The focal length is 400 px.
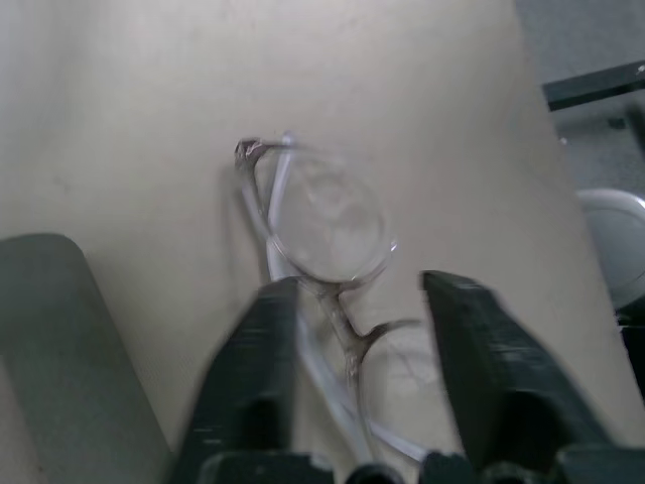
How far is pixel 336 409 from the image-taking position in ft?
0.396

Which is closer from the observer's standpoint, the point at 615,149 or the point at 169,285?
the point at 169,285

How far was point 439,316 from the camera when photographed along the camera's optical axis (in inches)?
3.64

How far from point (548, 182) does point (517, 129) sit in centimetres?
2.3

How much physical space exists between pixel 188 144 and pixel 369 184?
67 millimetres

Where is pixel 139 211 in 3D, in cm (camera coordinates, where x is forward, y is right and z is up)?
(13.6, -6.3, 1.1)

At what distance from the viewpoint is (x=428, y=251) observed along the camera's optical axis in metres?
0.138

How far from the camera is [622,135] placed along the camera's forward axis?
97.5 centimetres

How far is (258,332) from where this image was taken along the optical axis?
0.077 m

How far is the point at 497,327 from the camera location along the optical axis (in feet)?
0.239

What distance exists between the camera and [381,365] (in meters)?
0.128

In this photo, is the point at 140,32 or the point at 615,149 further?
the point at 615,149

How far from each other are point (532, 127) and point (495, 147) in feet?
0.057

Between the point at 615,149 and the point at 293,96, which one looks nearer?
the point at 293,96

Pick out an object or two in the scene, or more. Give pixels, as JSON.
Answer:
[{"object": "glasses", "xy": [329, 252]}]

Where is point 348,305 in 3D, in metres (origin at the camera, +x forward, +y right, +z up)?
(0.131, 0.008, -0.020)

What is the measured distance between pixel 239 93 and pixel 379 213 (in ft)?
0.229

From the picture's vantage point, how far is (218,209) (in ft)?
0.458
